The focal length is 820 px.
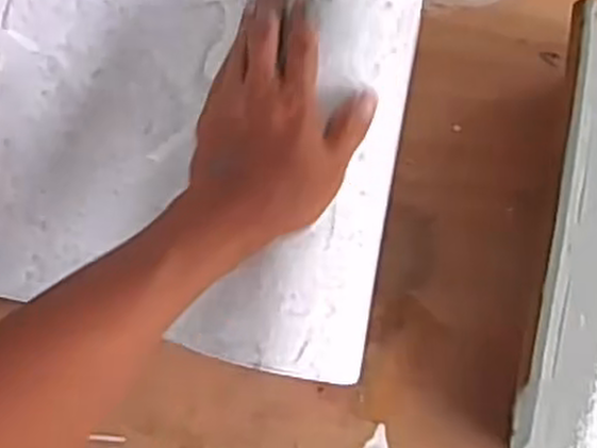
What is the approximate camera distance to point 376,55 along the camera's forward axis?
54.5 cm

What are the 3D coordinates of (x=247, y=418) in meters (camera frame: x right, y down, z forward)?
(-0.038, 0.129, 0.579)

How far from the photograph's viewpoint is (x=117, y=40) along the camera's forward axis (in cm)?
55.7

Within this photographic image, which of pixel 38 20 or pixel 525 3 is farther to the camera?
pixel 525 3

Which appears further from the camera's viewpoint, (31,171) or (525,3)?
(525,3)

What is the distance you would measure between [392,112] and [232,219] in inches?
6.00

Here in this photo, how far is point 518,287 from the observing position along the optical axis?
60.0 centimetres

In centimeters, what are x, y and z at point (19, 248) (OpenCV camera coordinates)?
(-18.9, 1.6, 54.0)

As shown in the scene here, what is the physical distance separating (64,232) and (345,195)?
192 millimetres

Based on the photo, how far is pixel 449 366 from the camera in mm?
598

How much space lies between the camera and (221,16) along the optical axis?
0.570 m

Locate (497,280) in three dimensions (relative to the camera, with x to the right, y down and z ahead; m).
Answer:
(0.135, 0.036, 0.601)

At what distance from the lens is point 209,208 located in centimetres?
46.7

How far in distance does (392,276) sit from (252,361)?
127mm

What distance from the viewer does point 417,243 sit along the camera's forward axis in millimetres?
602

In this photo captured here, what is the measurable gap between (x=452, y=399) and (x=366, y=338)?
0.071 m

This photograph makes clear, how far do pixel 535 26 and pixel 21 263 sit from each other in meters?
0.402

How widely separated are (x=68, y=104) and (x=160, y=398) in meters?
0.209

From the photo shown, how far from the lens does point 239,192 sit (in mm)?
477

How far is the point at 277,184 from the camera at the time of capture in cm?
48.7
